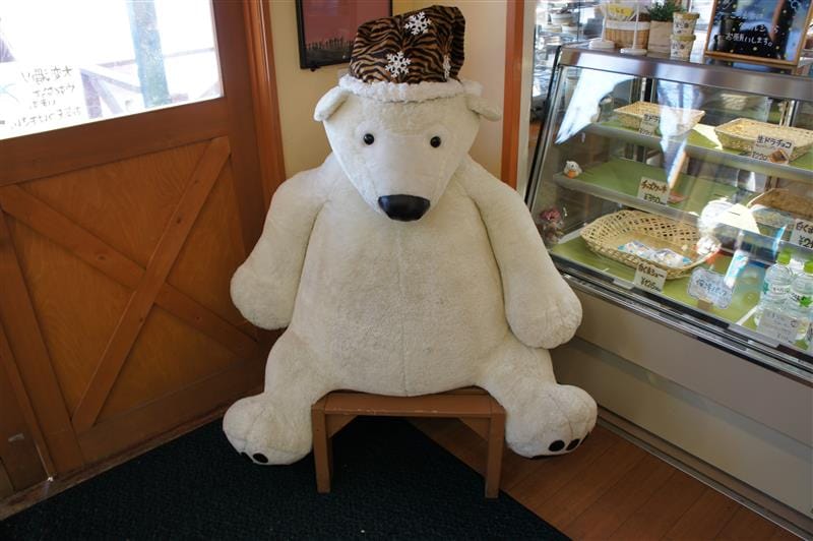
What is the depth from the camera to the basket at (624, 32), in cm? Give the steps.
Edge pixels: (603, 33), (649, 35)
Actual size across the view ≈ 15.6 cm
Size in the image = √((649 - 603)² + (35 - 33)²) = 46 px
Focal length ≈ 610 px
Distance = focal length × actual size / size in the image = 610 × 15.6 / 46 = 206.9 cm
